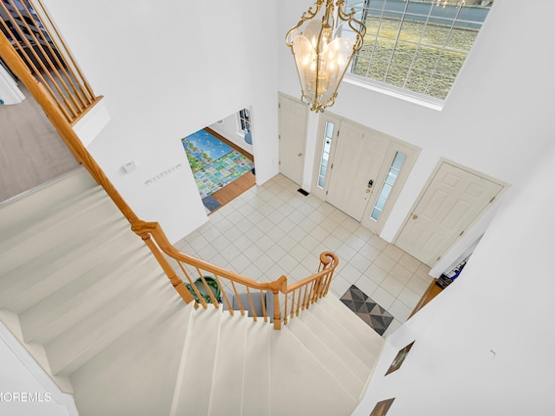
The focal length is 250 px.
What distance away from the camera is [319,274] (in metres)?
2.84

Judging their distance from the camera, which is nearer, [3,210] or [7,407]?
[7,407]

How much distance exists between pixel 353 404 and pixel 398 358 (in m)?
0.56

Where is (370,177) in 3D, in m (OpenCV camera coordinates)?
(1.65, -0.54, 4.55)

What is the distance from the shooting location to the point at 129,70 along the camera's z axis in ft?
9.95

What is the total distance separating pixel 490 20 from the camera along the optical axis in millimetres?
2473

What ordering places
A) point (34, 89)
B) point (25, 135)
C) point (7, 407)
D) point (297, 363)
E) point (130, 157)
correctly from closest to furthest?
point (7, 407) < point (34, 89) < point (297, 363) < point (25, 135) < point (130, 157)

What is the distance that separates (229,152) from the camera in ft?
23.8

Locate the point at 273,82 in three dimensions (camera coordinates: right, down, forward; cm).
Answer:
(-8, -241, 484)

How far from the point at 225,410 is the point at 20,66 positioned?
292 cm

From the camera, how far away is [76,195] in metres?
2.42

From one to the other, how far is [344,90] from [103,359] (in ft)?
14.3

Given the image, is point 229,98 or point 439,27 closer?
point 439,27

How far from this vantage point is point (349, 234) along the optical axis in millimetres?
5066

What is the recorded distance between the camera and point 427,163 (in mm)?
3663

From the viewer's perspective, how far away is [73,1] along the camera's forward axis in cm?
239

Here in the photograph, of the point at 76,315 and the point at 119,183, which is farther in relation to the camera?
the point at 119,183

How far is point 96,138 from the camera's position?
3.07 m

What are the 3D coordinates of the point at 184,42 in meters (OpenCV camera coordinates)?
(-1.26, -2.24, 3.36)

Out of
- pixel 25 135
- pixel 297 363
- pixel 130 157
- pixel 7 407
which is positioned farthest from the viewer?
pixel 130 157

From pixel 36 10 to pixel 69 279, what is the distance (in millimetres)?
2444

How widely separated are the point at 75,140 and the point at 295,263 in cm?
360

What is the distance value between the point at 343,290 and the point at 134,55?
4.48 m
